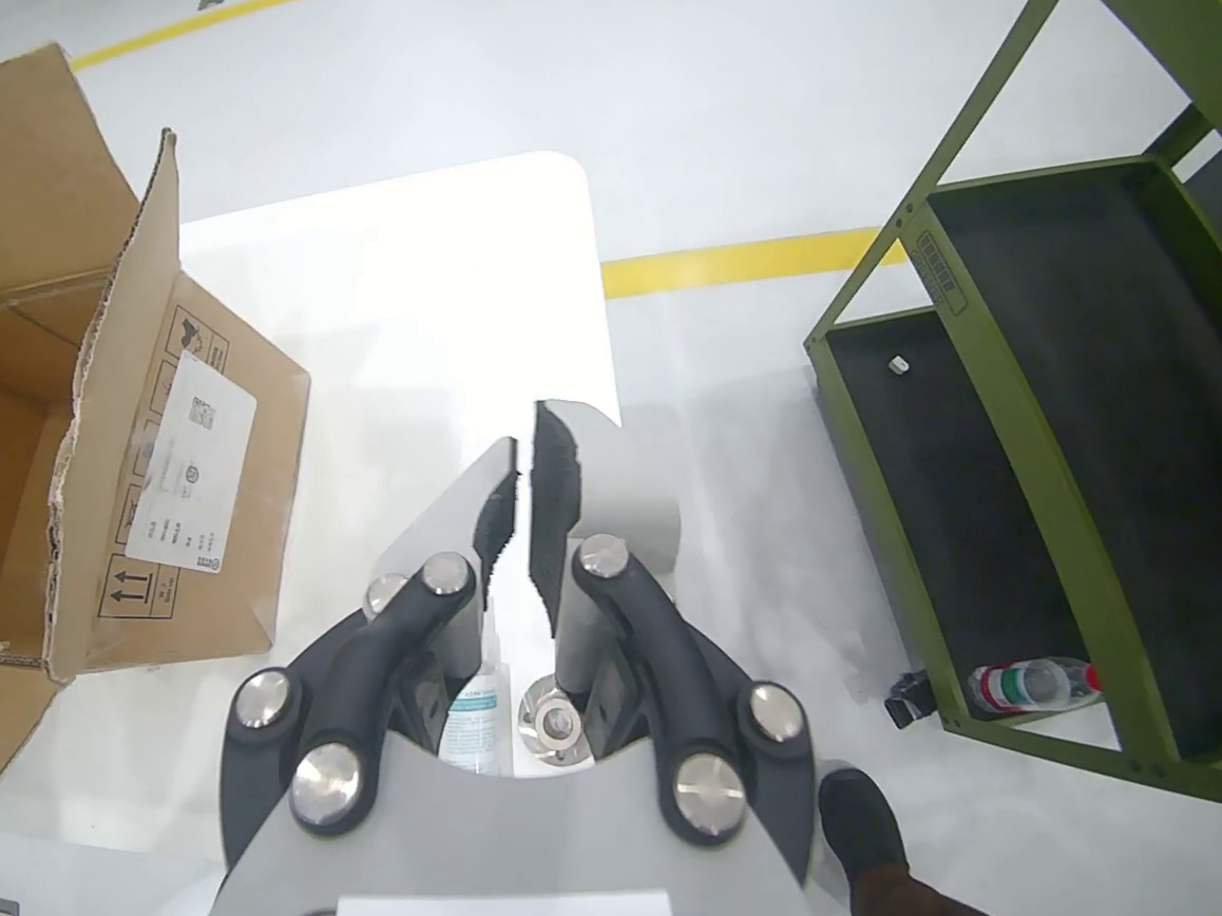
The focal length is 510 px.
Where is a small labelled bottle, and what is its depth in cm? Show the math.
Position in the image: (1038, 683)
Edge pixels: (1033, 660), (1035, 712)
Size in the image = sqrt((1035 - 1033)^2 + (712 - 660)^2) = 52 px
Actual size: about 6.6 cm
Distance = focal length * actual size / size in the image = 510 * 6.6 / 52 = 64.7 cm
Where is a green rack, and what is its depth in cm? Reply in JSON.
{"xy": [1038, 478], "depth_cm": 48.4}
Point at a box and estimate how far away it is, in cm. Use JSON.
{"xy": [39, 316], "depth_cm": 34.9}
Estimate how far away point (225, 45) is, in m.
1.649
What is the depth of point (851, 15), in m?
1.318
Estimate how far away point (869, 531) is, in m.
0.908
